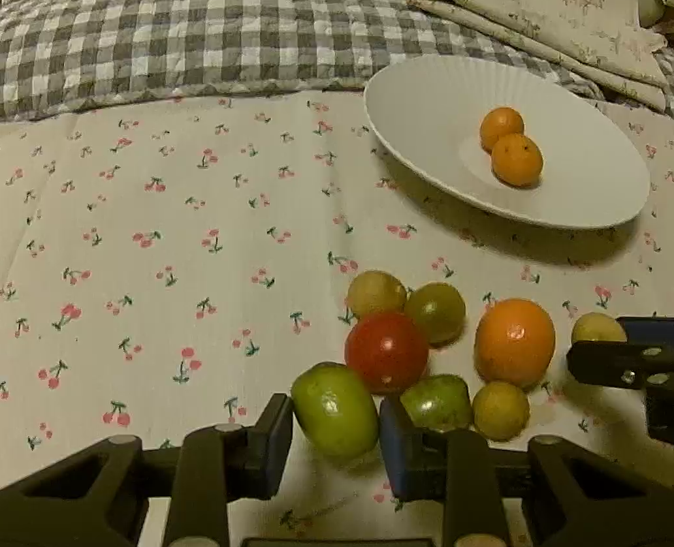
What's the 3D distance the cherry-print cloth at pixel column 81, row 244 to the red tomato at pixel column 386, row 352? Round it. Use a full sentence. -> The segment joining the cherry-print cloth at pixel column 81, row 244 and the red tomato at pixel column 386, row 352 has a length of 19 centimetres.
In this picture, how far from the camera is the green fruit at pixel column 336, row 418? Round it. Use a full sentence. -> Judging by eye, the green fruit at pixel column 336, row 418 is 15 centimetres from the camera.
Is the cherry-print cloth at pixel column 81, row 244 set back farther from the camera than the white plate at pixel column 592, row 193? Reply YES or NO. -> NO
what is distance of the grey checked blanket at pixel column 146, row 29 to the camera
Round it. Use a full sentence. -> Seen from the camera, the grey checked blanket at pixel column 146, row 29 lies at a depth of 36 centimetres.
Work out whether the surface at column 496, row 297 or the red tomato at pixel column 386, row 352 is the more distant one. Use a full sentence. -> For the surface at column 496, row 297 versus the red tomato at pixel column 386, row 352, the deeper object is the surface at column 496, row 297.
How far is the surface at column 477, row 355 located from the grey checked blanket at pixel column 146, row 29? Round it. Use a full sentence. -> The vector from the surface at column 477, row 355 to the grey checked blanket at pixel column 146, row 29 has a length of 36 centimetres.
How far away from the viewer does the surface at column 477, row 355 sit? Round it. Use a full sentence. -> The surface at column 477, row 355 has a depth from the camera of 22 centimetres.
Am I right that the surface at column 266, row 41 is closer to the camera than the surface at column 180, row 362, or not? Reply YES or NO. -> NO
